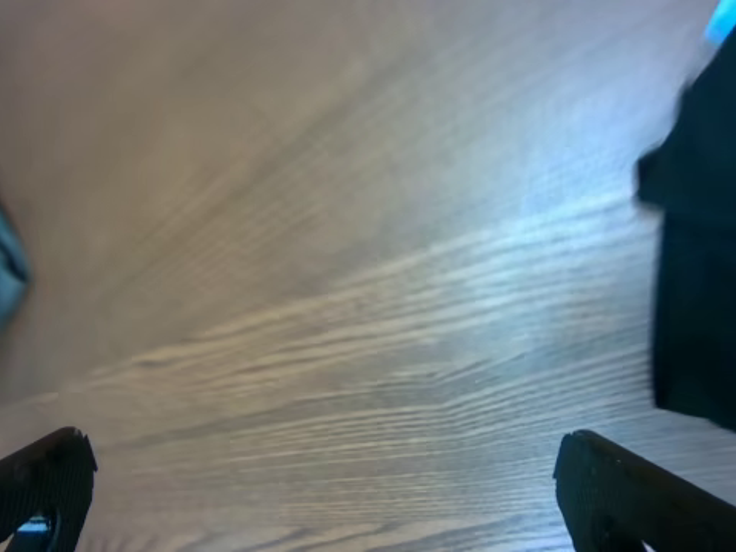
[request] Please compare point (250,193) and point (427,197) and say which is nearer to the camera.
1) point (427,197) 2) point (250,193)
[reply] 1
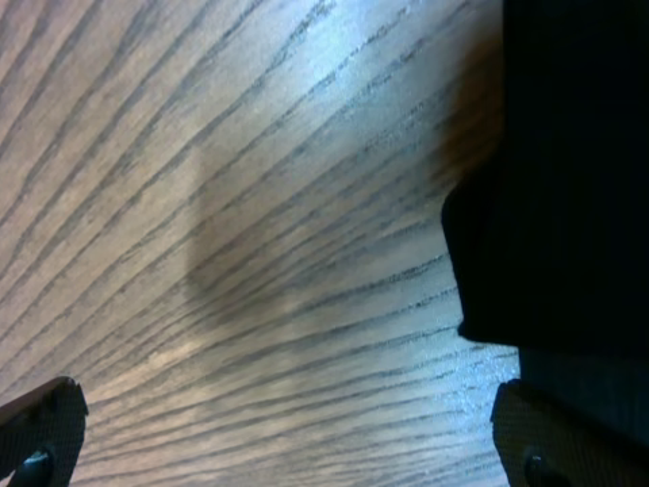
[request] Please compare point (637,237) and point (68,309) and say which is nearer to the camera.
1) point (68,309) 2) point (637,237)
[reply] 2
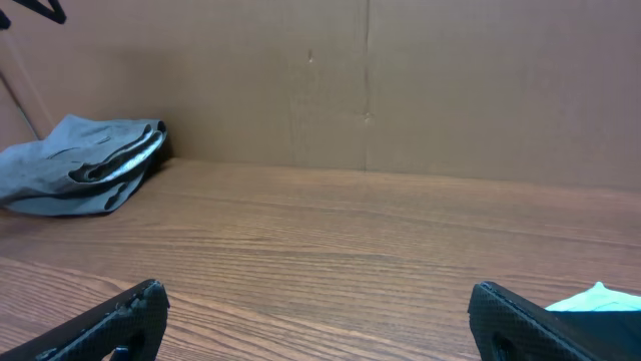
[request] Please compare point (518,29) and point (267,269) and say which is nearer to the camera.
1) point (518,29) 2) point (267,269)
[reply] 2
